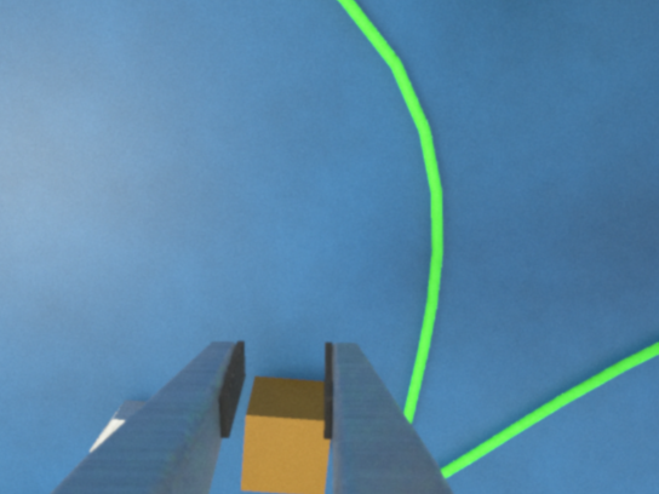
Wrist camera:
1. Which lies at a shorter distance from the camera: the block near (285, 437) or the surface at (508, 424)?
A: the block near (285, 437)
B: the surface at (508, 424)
A
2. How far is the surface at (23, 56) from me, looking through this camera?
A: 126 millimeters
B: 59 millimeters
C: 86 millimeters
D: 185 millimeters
D
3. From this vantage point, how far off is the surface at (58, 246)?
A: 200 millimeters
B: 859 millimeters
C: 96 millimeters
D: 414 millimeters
A
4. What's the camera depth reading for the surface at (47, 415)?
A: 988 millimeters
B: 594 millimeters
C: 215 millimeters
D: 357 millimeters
C
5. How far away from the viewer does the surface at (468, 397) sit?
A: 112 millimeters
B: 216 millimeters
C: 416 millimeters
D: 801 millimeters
B
